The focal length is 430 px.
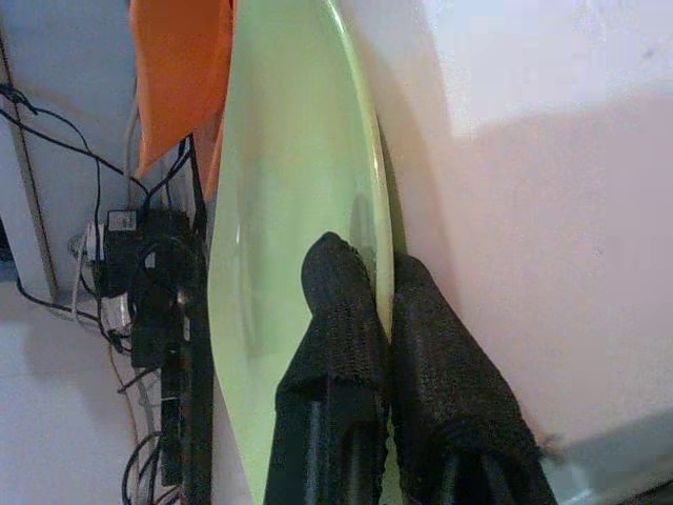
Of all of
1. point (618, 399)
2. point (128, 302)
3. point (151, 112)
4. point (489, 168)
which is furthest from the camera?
point (128, 302)

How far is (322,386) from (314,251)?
39 mm

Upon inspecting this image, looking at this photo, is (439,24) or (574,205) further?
(439,24)

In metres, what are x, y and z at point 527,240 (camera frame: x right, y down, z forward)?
(0.035, -0.003, 0.079)

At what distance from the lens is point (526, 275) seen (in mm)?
79

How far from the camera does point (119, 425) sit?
609 mm

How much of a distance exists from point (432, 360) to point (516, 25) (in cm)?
6.3

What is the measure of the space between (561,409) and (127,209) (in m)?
0.623

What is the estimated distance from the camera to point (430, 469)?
0.059 meters

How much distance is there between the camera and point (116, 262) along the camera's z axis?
0.566 m

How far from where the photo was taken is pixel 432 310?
0.074 m

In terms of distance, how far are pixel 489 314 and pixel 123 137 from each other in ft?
1.894

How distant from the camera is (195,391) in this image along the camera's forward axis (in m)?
0.451

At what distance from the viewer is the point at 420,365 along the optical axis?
6.5cm

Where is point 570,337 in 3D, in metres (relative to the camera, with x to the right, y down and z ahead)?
(0.039, 0.013, 0.072)

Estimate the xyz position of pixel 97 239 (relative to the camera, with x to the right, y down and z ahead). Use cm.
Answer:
(-32.6, -2.6, 56.7)

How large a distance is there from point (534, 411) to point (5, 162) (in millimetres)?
643

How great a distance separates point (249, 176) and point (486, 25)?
0.148 meters

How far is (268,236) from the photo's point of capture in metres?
0.194

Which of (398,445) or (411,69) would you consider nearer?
(398,445)

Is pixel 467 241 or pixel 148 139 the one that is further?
pixel 148 139

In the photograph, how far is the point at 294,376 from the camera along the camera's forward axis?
2.54 inches

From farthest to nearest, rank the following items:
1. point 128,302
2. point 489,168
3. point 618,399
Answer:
point 128,302 > point 489,168 > point 618,399
